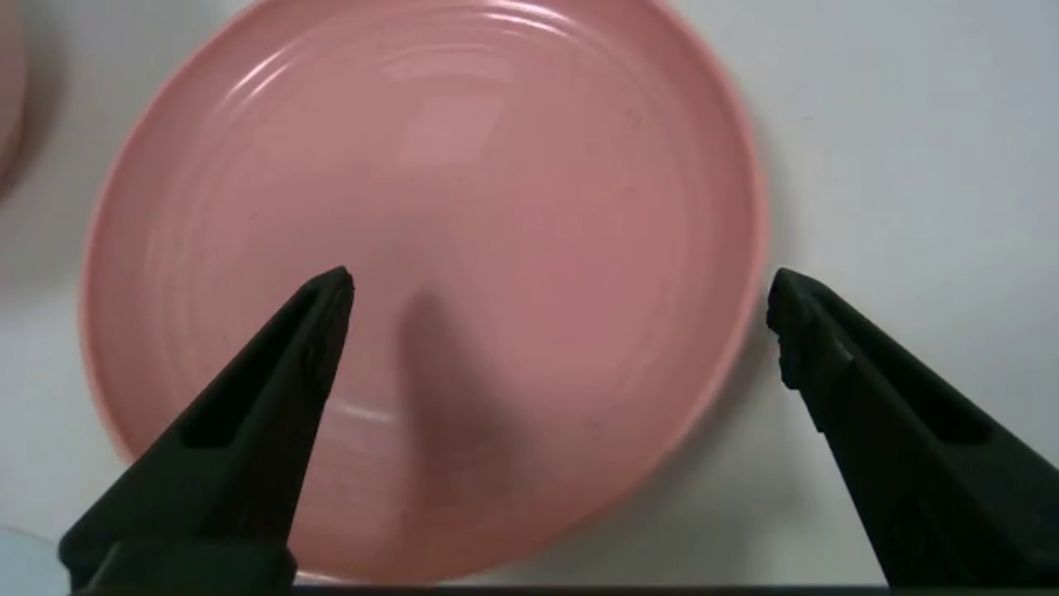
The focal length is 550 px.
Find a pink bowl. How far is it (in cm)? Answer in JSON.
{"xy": [483, 149], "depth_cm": 15.8}
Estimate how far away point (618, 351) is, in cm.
13.5
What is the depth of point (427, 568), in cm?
12.3
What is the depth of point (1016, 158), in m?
0.135
